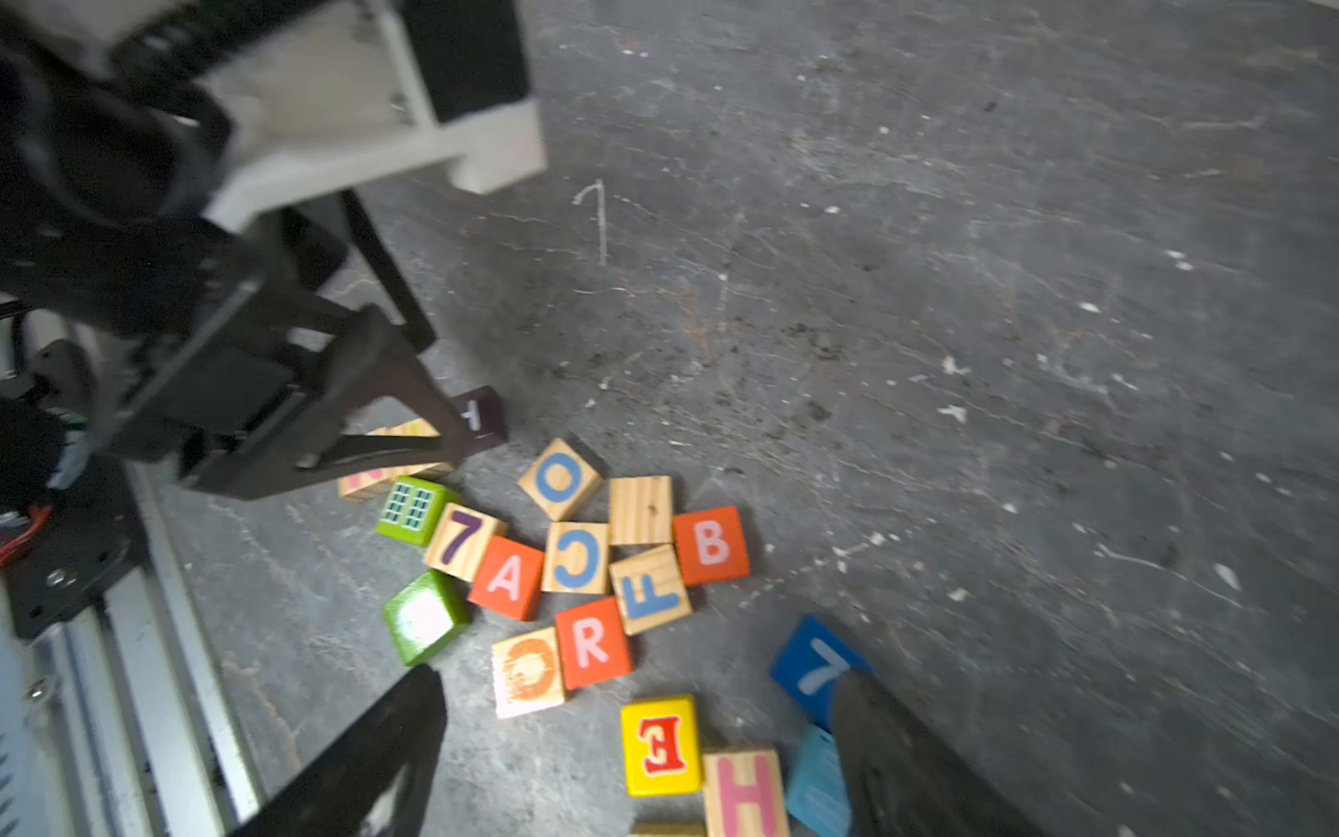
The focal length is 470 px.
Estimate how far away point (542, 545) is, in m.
0.238
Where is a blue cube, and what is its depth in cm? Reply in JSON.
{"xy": [816, 658], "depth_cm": 18.8}
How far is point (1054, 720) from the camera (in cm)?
18.1
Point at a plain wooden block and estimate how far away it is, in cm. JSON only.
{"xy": [639, 495], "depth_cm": 22.5}
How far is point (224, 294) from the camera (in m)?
0.111
